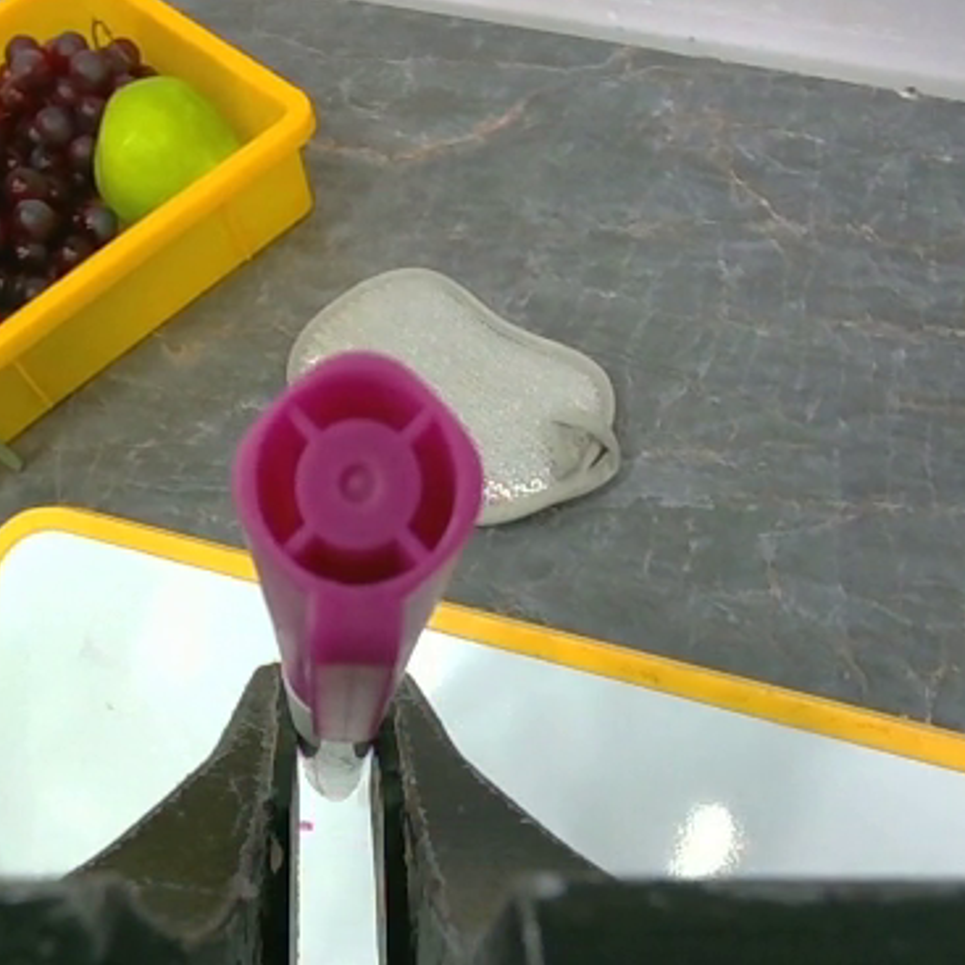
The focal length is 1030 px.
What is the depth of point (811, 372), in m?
0.425
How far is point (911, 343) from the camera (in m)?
0.420
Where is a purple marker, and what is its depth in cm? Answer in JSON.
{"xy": [353, 479], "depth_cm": 5.7}
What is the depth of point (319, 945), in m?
0.213
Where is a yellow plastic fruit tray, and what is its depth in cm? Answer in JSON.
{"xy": [243, 203], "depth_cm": 50.0}
